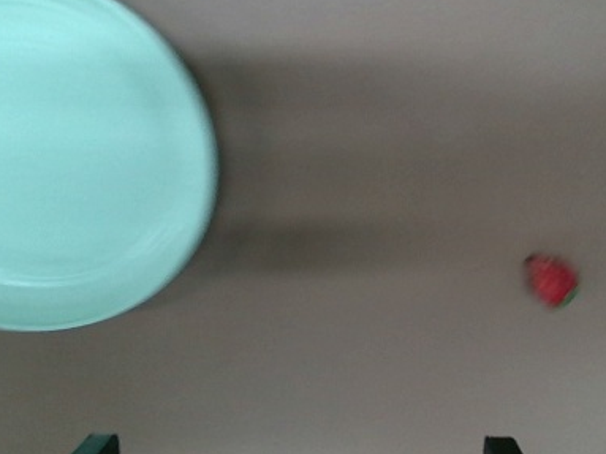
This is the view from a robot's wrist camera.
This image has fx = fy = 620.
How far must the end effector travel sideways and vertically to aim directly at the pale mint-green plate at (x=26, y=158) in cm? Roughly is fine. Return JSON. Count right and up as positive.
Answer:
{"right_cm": -16, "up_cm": 8}
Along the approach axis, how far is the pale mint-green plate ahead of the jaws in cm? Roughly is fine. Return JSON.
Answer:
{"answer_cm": 18}
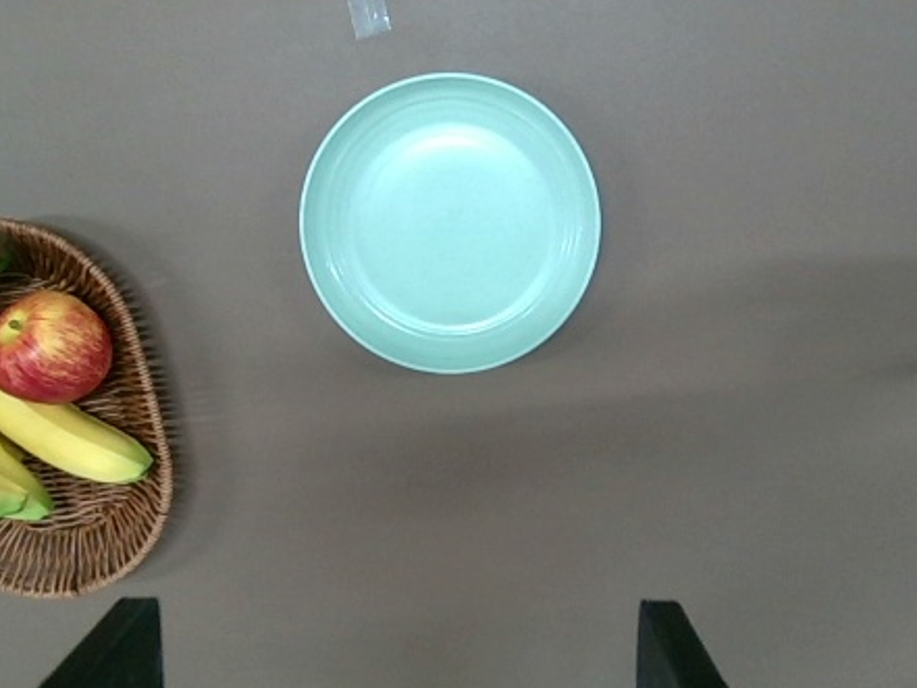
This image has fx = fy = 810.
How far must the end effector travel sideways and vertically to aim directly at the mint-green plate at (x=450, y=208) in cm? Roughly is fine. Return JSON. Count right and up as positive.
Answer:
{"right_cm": 1, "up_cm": 10}
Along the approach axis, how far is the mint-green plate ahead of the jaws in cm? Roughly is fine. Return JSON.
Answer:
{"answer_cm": 39}
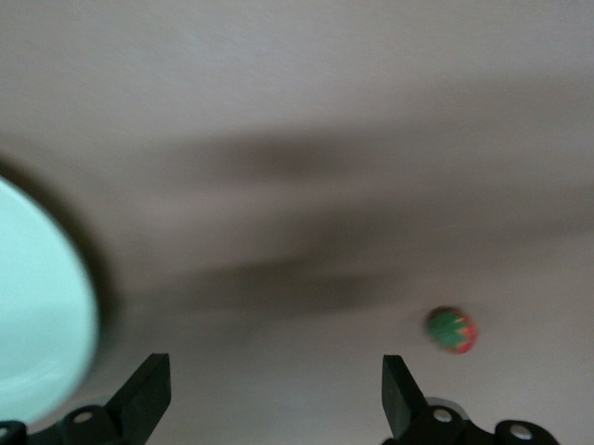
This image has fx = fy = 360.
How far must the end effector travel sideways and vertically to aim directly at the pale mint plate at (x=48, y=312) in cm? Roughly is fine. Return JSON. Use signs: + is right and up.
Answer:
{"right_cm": -15, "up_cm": 0}
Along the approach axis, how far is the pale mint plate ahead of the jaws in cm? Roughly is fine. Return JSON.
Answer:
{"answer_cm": 7}
